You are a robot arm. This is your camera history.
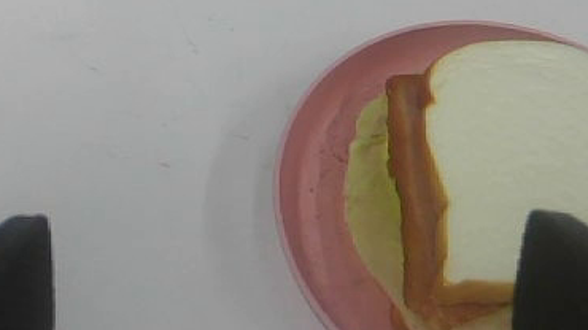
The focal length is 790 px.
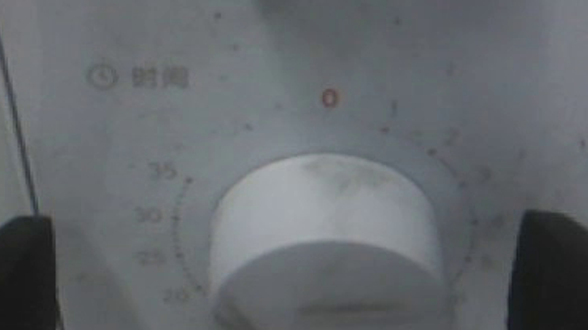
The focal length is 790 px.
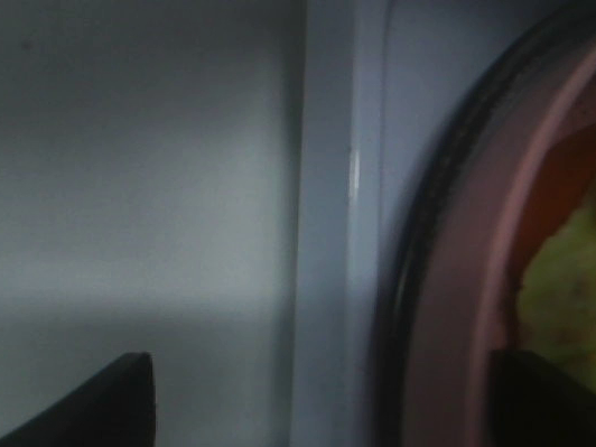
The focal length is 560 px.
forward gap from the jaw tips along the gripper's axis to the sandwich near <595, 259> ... 1.7 cm
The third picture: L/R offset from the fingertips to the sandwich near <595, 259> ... 6.2 cm to the right
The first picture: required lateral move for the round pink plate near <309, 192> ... right
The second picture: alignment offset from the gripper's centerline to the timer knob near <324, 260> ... 0.5 cm to the right and 0.7 cm up
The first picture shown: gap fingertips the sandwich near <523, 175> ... 25.7 cm
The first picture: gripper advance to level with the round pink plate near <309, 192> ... 24.9 cm
